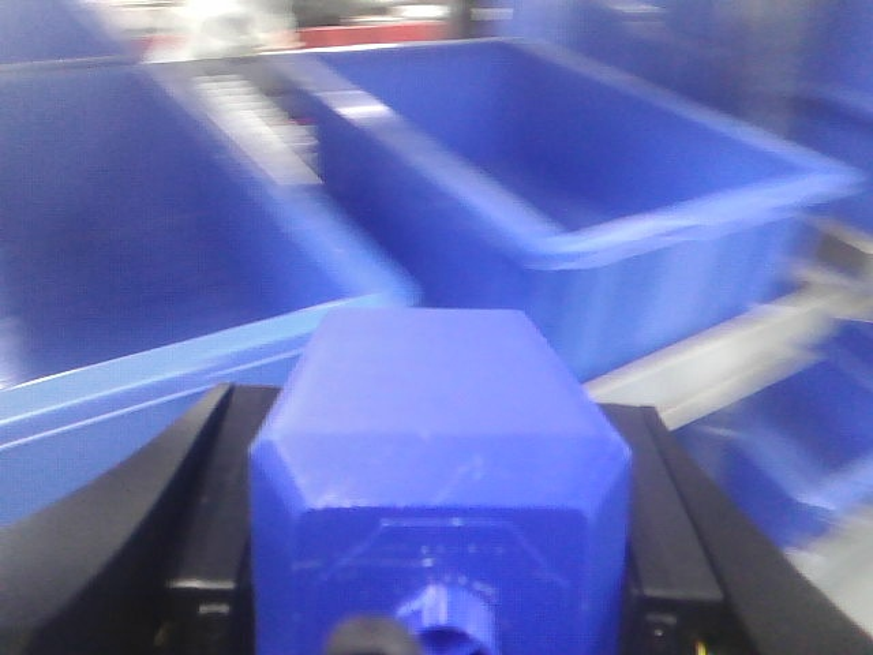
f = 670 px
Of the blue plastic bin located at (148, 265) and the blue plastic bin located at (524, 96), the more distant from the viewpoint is the blue plastic bin located at (524, 96).
